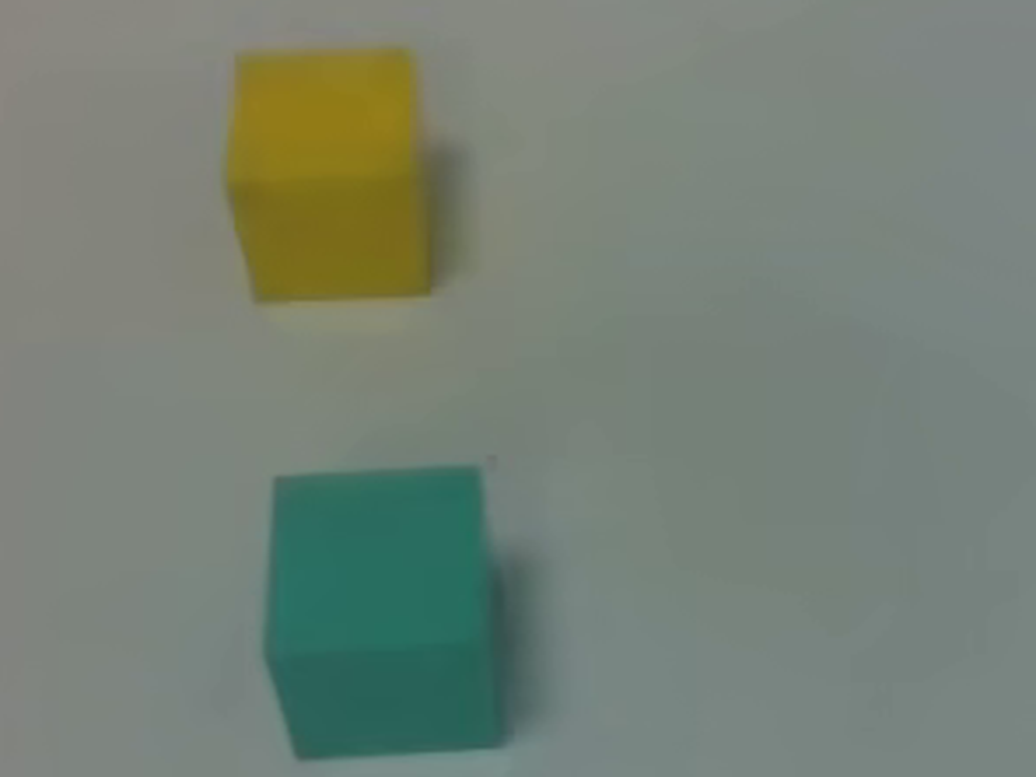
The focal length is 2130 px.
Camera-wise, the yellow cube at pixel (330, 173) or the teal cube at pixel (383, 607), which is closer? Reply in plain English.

Measured from the camera, the closer of the yellow cube at pixel (330, 173) and the teal cube at pixel (383, 607) is the teal cube.

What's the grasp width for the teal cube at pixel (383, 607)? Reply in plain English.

The teal cube at pixel (383, 607) measures 4.0 cm across.

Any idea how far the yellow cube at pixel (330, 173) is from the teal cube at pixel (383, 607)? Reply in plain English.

The distance of the yellow cube at pixel (330, 173) from the teal cube at pixel (383, 607) is about 11.7 cm.

